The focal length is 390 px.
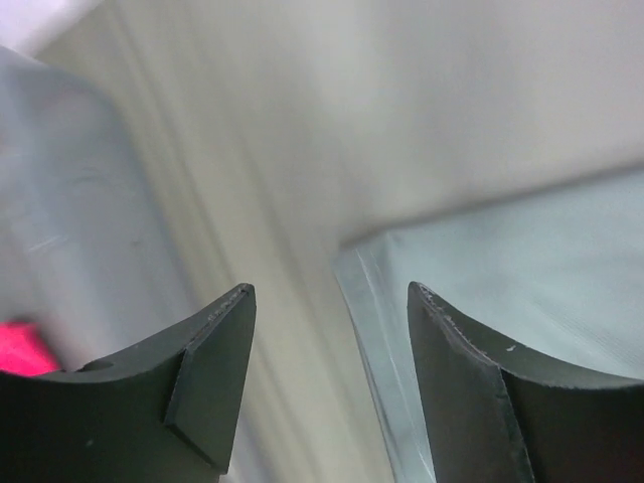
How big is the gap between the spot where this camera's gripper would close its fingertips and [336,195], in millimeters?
66

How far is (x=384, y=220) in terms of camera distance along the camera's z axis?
0.636ft

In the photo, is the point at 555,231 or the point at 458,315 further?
the point at 555,231

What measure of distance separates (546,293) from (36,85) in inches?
12.14

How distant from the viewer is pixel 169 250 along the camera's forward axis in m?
0.240

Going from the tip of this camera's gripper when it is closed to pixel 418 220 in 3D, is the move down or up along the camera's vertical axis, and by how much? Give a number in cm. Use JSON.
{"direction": "up", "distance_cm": 2.9}

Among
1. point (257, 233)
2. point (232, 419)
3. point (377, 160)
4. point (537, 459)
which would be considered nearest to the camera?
point (537, 459)

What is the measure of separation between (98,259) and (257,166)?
0.136 metres

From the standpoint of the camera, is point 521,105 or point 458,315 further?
point 521,105

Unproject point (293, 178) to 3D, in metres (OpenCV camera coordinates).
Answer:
(-0.018, -0.033, 0.205)

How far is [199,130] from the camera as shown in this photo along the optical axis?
0.217m

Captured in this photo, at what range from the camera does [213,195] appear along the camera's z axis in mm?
222

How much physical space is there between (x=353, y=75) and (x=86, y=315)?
0.793ft

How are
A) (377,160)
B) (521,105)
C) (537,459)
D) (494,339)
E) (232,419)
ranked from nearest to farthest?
1. (537,459)
2. (494,339)
3. (232,419)
4. (521,105)
5. (377,160)

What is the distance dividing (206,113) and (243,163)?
0.034m

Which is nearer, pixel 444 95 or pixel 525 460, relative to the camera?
pixel 525 460

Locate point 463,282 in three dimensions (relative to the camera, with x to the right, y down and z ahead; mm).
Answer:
(65, 19, 187)

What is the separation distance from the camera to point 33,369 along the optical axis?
277mm

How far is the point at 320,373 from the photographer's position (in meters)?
0.223

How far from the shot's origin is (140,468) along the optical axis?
6.8 centimetres

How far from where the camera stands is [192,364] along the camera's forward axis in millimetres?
84

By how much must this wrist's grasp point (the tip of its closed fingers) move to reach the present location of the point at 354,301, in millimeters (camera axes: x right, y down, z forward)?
(14, 12, 58)

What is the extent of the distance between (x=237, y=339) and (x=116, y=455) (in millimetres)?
63

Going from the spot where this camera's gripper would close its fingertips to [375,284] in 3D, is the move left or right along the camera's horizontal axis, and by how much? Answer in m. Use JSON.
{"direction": "right", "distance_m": 0.024}

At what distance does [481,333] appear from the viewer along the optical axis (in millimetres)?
94

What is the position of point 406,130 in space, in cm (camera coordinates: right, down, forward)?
(3.7, -5.2, 18.2)

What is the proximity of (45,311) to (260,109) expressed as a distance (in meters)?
0.228
